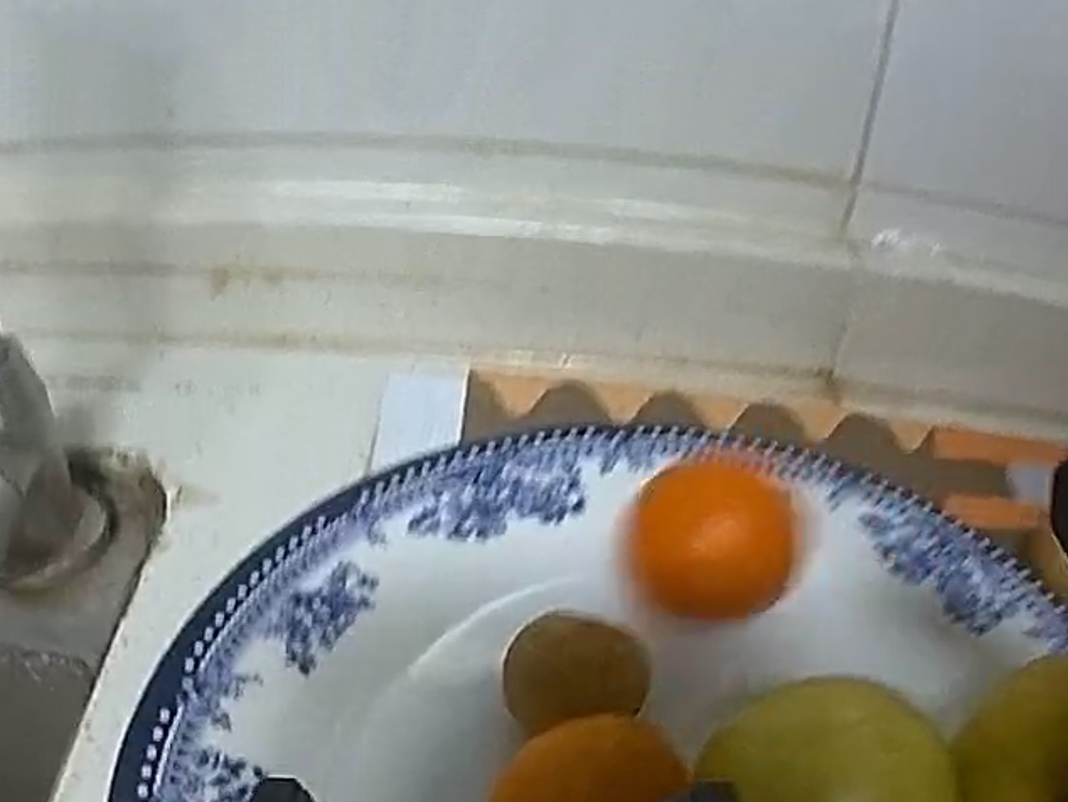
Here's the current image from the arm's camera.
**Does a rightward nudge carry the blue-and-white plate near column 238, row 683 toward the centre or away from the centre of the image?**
toward the centre

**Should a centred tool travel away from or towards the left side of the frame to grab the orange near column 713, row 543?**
away from

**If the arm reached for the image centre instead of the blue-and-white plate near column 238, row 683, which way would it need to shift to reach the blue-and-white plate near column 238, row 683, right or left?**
left

